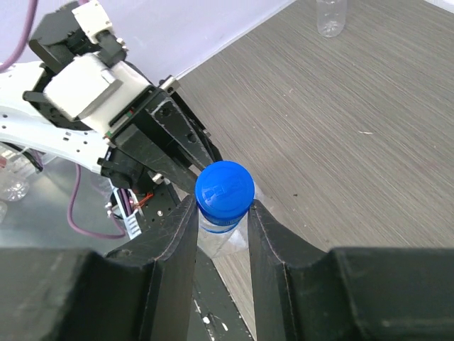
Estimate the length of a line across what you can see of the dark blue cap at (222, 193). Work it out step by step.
Real span ≈ 3.0 cm
Edge pixels: (203, 213), (246, 169)
Span in pixels = sqrt((246 - 203)^2 + (213 - 169)^2) = 62 px
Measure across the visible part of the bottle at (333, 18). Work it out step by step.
Real span ≈ 6.1 cm
Edge pixels: (317, 18), (345, 18)
Span in pixels = 345 - 317 = 28 px
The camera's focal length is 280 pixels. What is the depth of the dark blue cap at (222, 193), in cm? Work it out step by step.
Depth = focal length * real span / span in pixels = 280 * 3.0 / 62 = 13.5 cm
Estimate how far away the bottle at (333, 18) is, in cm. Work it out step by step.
Depth = focal length * real span / span in pixels = 280 * 6.1 / 28 = 61.0 cm
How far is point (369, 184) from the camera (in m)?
0.48
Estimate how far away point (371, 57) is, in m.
0.59
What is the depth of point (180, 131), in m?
0.24
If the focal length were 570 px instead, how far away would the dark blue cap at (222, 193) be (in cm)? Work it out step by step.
Depth = focal length * real span / span in pixels = 570 * 3.0 / 62 = 27.6 cm
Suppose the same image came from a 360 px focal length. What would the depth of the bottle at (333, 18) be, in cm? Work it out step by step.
Depth = focal length * real span / span in pixels = 360 * 6.1 / 28 = 78.4 cm
